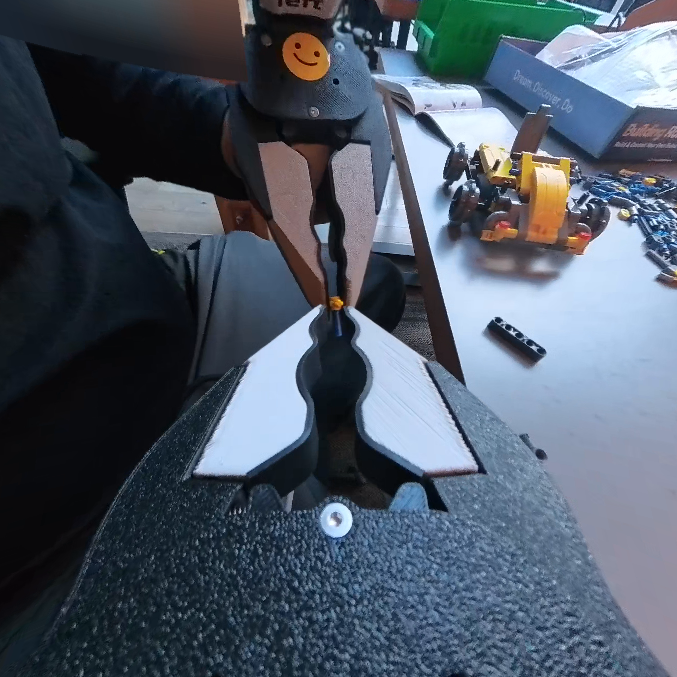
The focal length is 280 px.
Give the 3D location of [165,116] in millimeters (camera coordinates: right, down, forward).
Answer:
(-136, -175, 223)

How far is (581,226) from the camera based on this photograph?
0.763 ft

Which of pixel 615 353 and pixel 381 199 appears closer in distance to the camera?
pixel 381 199

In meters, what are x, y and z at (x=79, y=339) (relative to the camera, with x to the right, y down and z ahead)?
(-0.143, 0.001, 0.157)

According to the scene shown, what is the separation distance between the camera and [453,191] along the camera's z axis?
1.036 feet

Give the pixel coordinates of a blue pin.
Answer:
(339, 326)

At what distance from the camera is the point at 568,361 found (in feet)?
0.632

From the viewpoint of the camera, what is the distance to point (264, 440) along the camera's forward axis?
0.231 ft

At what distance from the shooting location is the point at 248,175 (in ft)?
0.494

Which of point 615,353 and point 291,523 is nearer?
point 291,523

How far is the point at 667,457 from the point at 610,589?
0.282ft

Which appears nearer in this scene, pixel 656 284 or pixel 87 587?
pixel 87 587

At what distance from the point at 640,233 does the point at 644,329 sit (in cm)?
15.0

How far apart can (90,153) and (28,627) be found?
35.0 centimetres

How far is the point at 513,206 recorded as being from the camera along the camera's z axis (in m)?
0.230

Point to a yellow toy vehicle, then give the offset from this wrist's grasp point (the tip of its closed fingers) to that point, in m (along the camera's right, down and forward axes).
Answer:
(527, 197), offset (0.160, -0.105, 0.087)

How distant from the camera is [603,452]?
0.158 meters

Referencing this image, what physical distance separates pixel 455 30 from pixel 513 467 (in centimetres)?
76.8

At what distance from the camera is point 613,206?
321 mm
